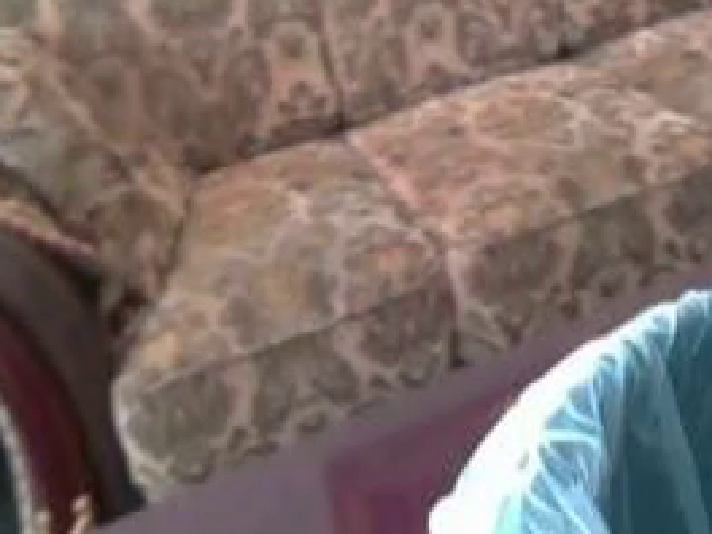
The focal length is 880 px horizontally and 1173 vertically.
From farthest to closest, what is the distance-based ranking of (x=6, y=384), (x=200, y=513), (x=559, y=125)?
(x=559, y=125), (x=6, y=384), (x=200, y=513)

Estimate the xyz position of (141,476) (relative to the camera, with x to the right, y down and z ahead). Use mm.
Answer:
(-327, 242, 1368)

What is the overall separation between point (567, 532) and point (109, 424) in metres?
1.230

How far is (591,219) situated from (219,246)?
62.9 cm

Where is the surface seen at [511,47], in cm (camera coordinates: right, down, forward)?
(34.9, -36.5, 198.2)

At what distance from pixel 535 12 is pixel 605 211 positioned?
25.08 inches

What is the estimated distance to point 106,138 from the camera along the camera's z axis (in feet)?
4.852

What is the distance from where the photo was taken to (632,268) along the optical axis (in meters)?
1.492

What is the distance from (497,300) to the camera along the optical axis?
1.440 m

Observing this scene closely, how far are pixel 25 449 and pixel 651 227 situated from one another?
1.037 m

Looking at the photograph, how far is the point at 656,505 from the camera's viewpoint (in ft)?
0.913

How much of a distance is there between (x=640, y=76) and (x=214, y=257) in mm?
930

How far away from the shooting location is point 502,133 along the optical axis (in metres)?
1.675

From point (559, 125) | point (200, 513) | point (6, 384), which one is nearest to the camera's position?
point (200, 513)

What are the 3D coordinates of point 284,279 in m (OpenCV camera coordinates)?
(-0.110, 0.016, 1.412)

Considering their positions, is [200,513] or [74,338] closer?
[200,513]

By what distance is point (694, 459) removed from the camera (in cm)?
28.5

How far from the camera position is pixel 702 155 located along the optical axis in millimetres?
1516

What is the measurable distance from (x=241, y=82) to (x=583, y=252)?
764 millimetres

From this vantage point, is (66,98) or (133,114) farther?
(133,114)

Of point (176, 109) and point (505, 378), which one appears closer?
point (505, 378)

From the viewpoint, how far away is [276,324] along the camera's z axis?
1.366 m

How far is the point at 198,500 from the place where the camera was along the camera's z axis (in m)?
0.940
